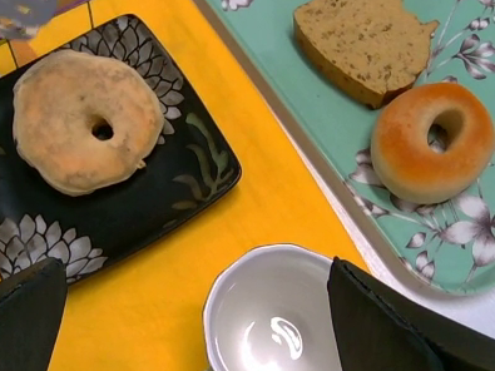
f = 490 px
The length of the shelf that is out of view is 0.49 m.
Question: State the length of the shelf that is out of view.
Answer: 0.49 m

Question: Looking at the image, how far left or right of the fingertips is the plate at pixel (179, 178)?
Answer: 24 millimetres left

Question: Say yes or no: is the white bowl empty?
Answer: Yes, it's empty.

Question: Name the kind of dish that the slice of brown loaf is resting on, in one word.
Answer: Tray

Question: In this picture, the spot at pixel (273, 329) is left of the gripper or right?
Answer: Right

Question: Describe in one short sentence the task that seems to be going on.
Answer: A gripper seems to be picking up or moving a white bowl on a table set with food.

